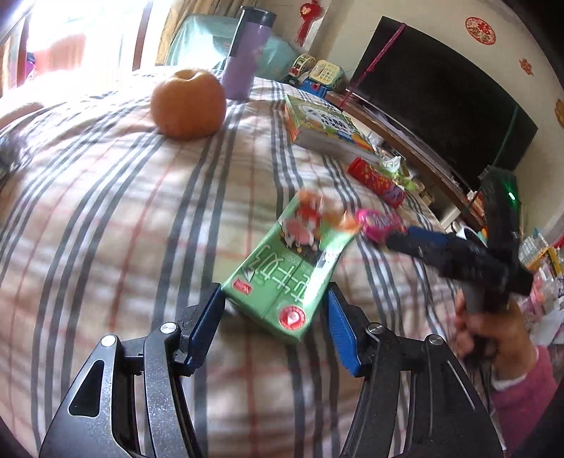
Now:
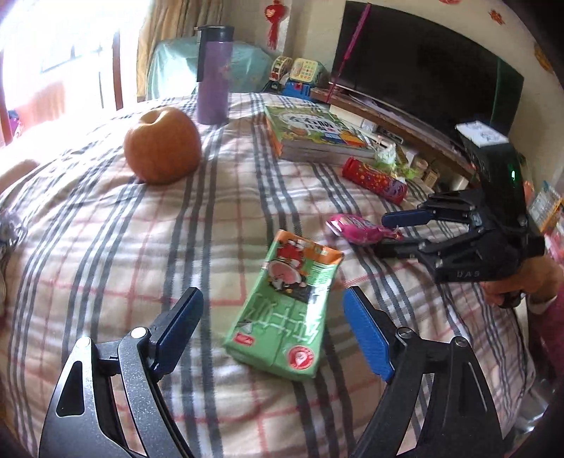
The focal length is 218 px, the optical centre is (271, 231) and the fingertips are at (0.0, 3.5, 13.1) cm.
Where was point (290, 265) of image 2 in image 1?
[306, 226]
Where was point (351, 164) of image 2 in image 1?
[358, 163]
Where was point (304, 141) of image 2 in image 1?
[319, 133]
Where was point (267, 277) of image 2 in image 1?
[279, 232]
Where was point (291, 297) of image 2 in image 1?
[299, 256]
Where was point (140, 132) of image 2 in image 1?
[173, 85]
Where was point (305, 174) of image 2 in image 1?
[314, 161]
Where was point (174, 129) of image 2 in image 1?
[206, 90]
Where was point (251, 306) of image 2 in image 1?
[257, 256]
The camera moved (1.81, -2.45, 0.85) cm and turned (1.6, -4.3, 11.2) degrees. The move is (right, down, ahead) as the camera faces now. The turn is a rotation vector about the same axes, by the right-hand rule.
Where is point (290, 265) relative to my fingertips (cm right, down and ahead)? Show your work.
Same point in image 1: (306, 226)
Lens distortion: small
Corrected for the turn = (306, 226) rotated by (-1.6, 4.3, -11.2) degrees = (322, 224)
Parallax in y = 224 - 265 = -41 px
Pixels from centre = 224 - 231 = -7 px
Depth = (focal length × move down - pixels from centre × move ahead) / parallax = (218 × (-2.45) - (-7) × 0.85) / (-41) = (-534.1 - (-5.95)) / (-41) = -528.15 / (-41) = 12.9 cm
Right of the camera = (x - centre x) × depth / focal length = (290 - 271) × 12.9 / 218 = 1.1 cm
Down from the camera = (y - centre y) × depth / focal length = (265 - 231) × 12.9 / 218 = 2.0 cm
From the fingertips = (right, down, depth) - fingertips = (1.1, 2.0, 12.9) - (0.0, 3.5, 13.1) = (1.1, -1.5, -0.2) cm
Between the fingers? maybe
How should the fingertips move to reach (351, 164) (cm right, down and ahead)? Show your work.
Same point in image 1: (358, 163)
Lens distortion: too large to triangulate
Depth ≈ 26.5 cm
Right of the camera ≈ 10.6 cm
Down from the camera ≈ -8.9 cm
From the fingertips = (right, down, depth) - fingertips = (10.6, -8.9, 26.5) - (0.0, 3.5, 13.1) = (10.6, -12.4, 13.4) cm
Between the fingers? no
